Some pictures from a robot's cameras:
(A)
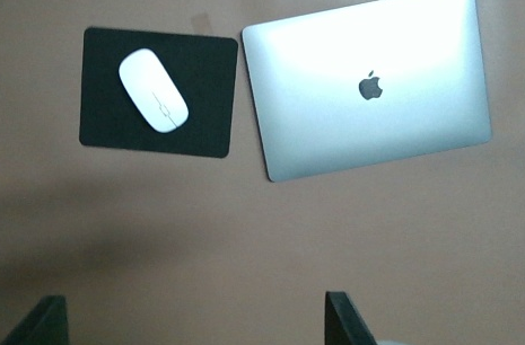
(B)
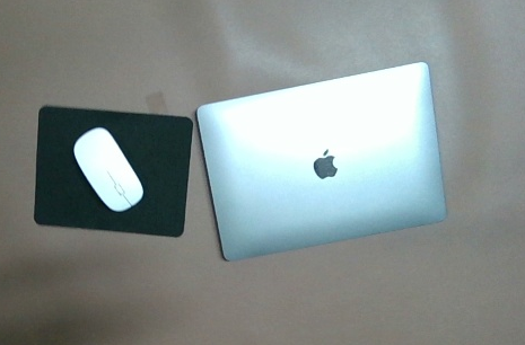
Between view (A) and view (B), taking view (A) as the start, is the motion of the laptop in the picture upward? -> No.
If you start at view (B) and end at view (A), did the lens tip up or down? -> Down.
